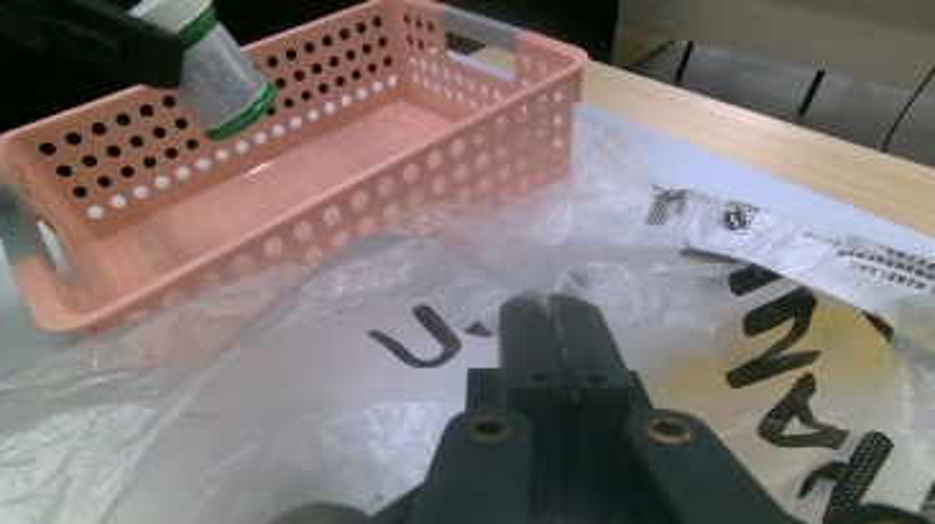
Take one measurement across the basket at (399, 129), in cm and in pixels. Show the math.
Real size ~ 30.0 cm
Opposite edges: (4, 240), (584, 55)
Size in the image = sqrt((584 - 4)**2 + (240 - 55)**2) = 609 px
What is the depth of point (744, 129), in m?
0.431
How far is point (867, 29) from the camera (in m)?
1.179
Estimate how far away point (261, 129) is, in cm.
41.4
